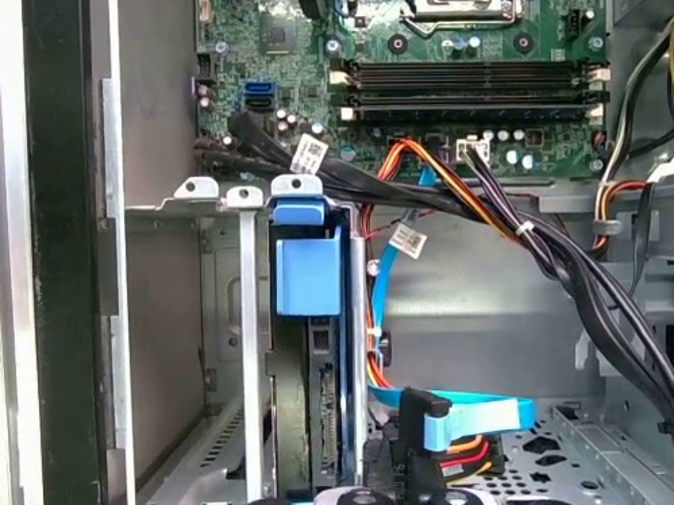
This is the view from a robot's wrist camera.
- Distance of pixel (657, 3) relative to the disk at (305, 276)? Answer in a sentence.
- They're about 25.8 cm apart.
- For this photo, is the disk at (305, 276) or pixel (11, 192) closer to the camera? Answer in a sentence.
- It looks like the disk at (305, 276) is nearer.
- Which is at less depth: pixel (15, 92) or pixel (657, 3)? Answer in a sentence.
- Pixel (657, 3) is nearer.
